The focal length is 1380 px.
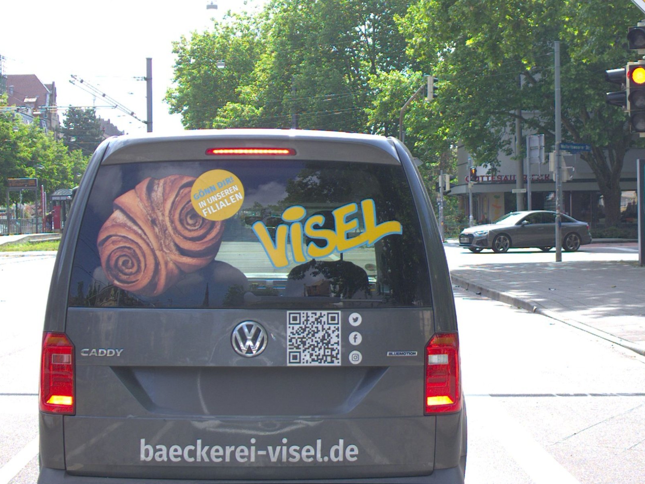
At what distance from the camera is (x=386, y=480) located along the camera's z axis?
4.99 meters

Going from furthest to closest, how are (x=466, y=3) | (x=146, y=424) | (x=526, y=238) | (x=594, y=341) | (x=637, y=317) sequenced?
(x=526, y=238) > (x=466, y=3) > (x=637, y=317) > (x=594, y=341) > (x=146, y=424)

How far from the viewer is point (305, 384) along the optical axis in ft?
16.5

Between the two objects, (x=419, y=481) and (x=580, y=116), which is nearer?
(x=419, y=481)

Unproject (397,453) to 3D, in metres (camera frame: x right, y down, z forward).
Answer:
(0.27, 0.76, 5.02)

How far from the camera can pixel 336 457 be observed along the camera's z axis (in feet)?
16.4

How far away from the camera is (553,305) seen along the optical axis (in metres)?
20.7

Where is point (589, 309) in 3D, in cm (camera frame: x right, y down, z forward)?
(385, 97, 1999)

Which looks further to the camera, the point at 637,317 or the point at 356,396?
the point at 637,317

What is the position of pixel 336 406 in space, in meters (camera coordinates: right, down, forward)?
(0.05, 0.59, 5.01)

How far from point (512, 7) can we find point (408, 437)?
3534 cm

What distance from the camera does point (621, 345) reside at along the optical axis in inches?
605

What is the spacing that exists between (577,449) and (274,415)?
436cm

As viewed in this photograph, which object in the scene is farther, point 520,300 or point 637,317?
point 520,300

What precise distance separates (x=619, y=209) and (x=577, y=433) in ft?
227

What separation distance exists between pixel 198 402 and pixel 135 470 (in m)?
0.33

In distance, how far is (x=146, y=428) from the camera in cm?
502

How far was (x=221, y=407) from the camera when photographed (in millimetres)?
5010

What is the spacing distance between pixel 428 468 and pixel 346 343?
0.55 m

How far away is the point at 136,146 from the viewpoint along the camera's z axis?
17.4 feet

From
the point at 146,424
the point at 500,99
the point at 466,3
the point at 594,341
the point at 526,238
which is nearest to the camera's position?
the point at 146,424

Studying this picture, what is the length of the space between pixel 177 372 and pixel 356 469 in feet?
2.42

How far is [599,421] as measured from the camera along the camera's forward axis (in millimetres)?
10181
